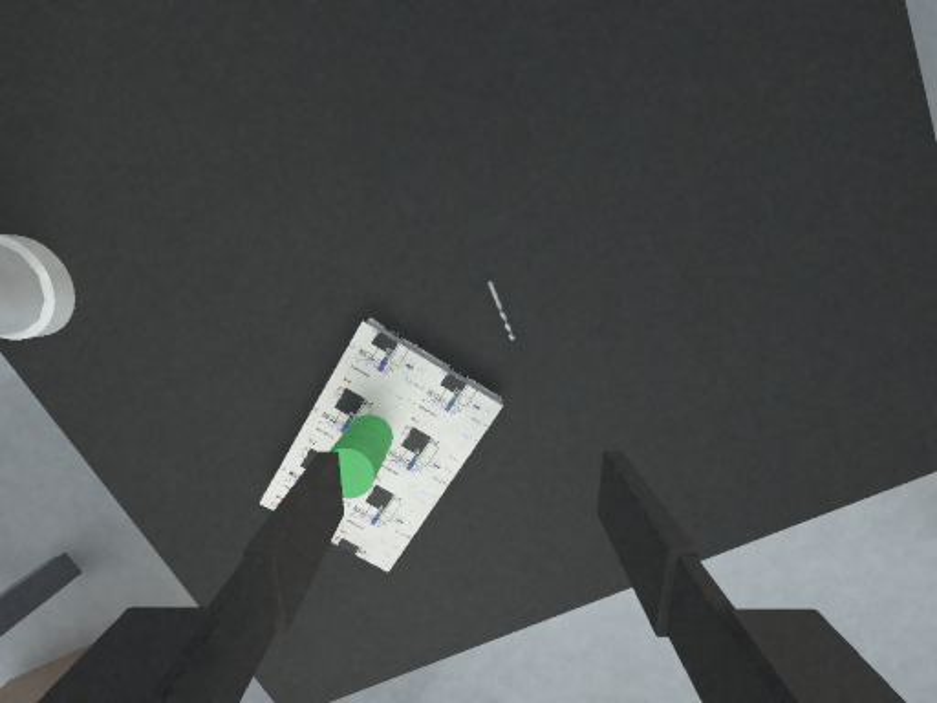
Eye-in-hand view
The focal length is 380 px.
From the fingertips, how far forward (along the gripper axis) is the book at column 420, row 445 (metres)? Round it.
0.21
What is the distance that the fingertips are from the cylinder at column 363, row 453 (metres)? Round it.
0.18
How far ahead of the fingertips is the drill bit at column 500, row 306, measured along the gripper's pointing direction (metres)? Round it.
0.23
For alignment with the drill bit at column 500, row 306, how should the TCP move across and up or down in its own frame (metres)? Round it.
right: 0.03 / up: 0.02
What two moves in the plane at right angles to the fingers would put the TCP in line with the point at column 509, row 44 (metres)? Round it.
right: 0.03 / up: 0.22
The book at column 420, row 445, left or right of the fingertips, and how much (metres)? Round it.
left: 0.05
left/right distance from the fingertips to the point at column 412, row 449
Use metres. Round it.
left: 0.05
